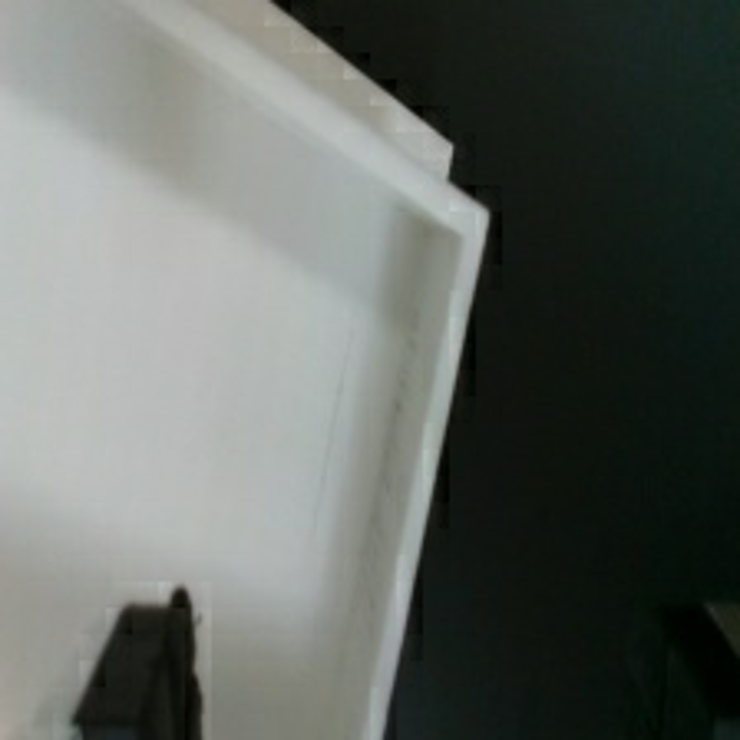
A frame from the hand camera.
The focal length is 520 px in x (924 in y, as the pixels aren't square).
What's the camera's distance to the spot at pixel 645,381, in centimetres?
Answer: It's roughly 25.6 cm from the lens.
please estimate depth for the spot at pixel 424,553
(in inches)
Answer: It's roughly 9.4 in from the lens.
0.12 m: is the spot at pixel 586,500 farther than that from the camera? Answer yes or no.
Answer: yes
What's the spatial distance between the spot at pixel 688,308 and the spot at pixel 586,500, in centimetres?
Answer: 7.3 cm
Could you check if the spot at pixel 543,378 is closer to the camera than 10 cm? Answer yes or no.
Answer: no
